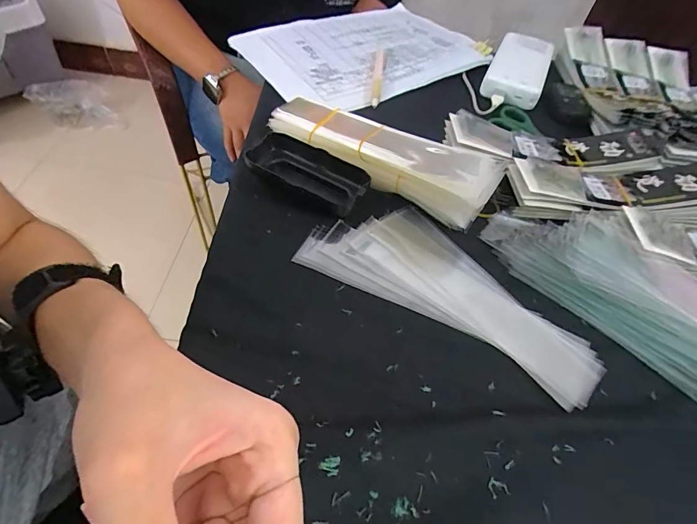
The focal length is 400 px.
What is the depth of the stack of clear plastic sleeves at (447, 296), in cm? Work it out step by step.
Opposite edges: (316, 228), (599, 383)
True span: about 25.9 cm
Apparent span = sqrt((599 - 316)^2 + (383 - 228)^2) = 323 px
Distance = focal length * true span / apparent span = 400 * 25.9 / 323 = 32.1 cm
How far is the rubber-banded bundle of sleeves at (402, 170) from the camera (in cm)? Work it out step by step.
Opposite edges: (268, 124), (494, 192)
True span: about 21.4 cm
Apparent span = sqrt((494 - 268)^2 + (192 - 124)^2) = 236 px
Distance = focal length * true span / apparent span = 400 * 21.4 / 236 = 36.3 cm
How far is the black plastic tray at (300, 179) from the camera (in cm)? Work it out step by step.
Opposite edges: (245, 151), (354, 205)
True span: about 11.1 cm
Apparent span = sqrt((354 - 245)^2 + (205 - 151)^2) = 122 px
Distance = focal length * true span / apparent span = 400 * 11.1 / 122 = 36.4 cm
